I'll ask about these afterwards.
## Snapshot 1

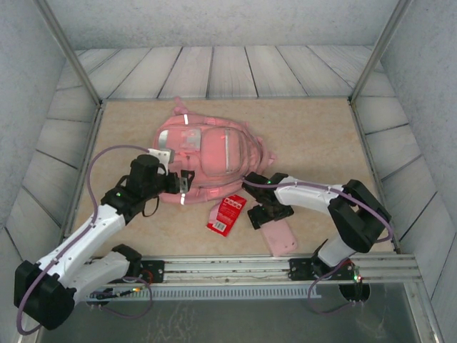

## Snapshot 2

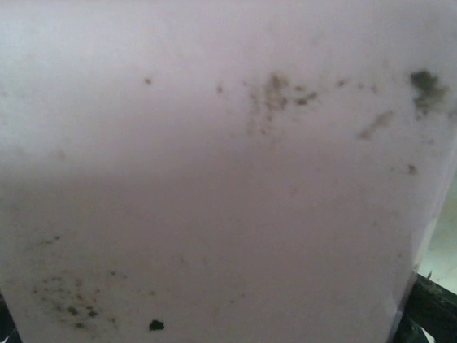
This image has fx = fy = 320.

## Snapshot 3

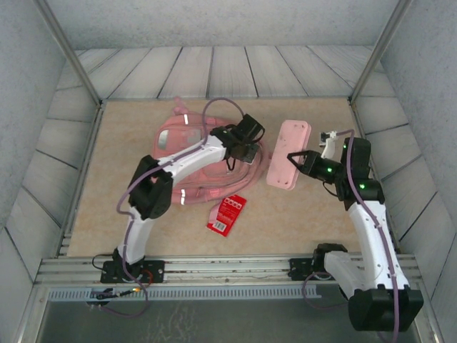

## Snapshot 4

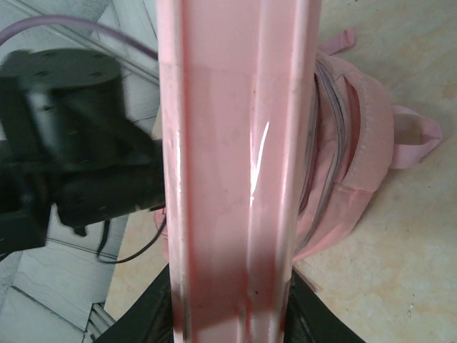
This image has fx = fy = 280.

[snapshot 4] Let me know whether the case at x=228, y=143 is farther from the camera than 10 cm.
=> no
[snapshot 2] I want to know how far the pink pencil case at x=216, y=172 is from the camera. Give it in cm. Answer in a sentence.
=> From where the picture was taken, the pink pencil case at x=216, y=172 is about 6.3 cm away.
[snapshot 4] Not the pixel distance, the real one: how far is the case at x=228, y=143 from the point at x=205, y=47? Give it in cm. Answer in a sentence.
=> The actual distance between the case at x=228, y=143 and the point at x=205, y=47 is close to 2.2 cm.
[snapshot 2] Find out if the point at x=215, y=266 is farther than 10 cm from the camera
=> no
